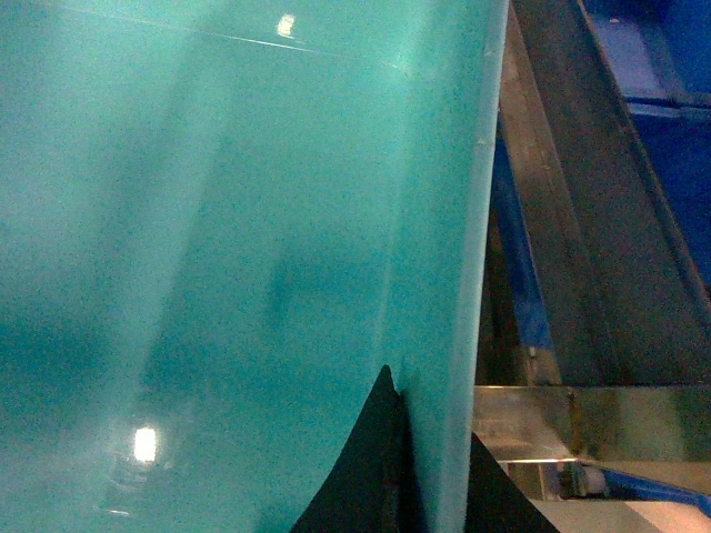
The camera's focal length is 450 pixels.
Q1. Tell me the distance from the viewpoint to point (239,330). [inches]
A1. 6.3

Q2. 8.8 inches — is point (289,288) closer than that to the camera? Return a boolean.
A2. true

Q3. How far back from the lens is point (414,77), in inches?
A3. 6.8

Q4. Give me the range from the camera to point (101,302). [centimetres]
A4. 16.2

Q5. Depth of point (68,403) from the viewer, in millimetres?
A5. 150

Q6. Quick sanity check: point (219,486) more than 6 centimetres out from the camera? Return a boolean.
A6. true

